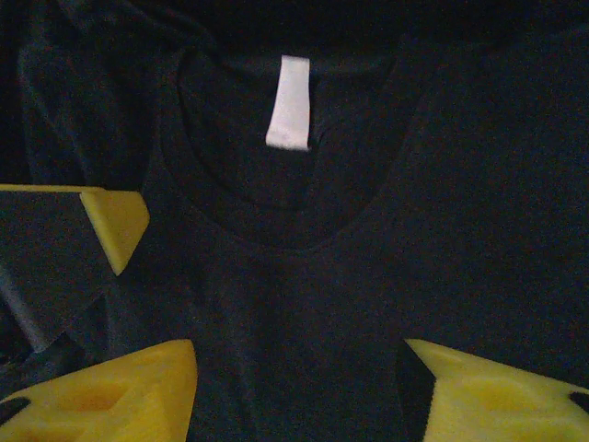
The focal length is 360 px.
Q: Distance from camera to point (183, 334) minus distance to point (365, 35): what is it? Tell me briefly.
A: 3.8 cm behind.
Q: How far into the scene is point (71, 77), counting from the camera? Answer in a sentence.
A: That's 22.9 cm.
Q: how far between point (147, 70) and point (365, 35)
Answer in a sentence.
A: I get 14.0 cm.
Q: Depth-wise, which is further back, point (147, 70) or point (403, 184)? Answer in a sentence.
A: It would be point (147, 70).
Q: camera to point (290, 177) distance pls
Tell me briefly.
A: 20.8 cm.
